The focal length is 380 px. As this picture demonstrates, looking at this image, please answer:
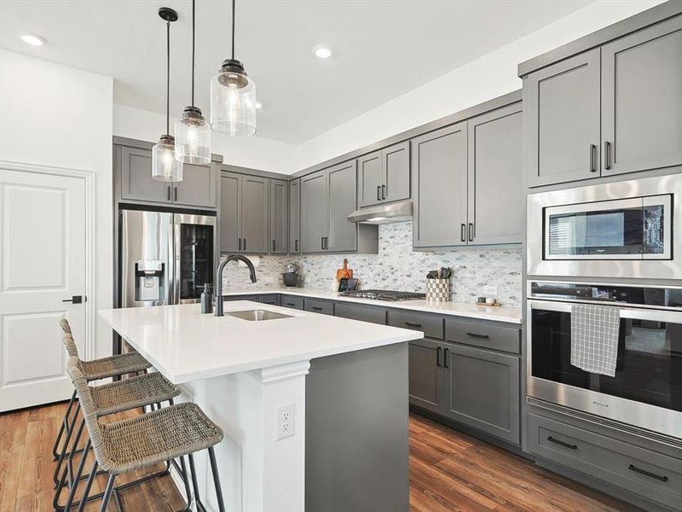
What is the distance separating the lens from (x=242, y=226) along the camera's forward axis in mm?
4764

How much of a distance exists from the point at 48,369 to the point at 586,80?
14.9 ft

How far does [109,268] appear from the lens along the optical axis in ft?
11.7

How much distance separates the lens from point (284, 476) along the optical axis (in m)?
1.33

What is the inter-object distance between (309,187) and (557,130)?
10.2 feet

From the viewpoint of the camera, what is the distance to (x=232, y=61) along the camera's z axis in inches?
66.5

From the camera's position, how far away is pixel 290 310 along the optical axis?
2626 mm

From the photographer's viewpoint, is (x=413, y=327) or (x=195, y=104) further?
(x=195, y=104)

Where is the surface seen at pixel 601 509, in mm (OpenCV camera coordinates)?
(1311, 1277, 1938)

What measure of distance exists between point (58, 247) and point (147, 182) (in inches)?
39.6

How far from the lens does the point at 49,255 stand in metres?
3.33

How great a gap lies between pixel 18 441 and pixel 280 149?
4286mm

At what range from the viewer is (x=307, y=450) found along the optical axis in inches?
56.7

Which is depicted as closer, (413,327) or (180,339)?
(180,339)

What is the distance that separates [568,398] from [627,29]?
1.95 m

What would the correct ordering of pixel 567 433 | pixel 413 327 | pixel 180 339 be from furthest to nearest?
pixel 413 327 > pixel 567 433 > pixel 180 339

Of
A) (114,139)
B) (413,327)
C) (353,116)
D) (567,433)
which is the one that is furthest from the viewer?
(353,116)

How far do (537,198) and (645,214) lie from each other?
54 cm

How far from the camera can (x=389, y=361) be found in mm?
1733

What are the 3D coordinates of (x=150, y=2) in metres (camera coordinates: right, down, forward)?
(-1.27, -1.69, 2.54)

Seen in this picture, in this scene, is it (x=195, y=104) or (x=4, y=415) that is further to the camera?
(x=195, y=104)

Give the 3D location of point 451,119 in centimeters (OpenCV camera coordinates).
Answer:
(90, -110, 311)

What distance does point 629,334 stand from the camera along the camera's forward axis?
192 cm
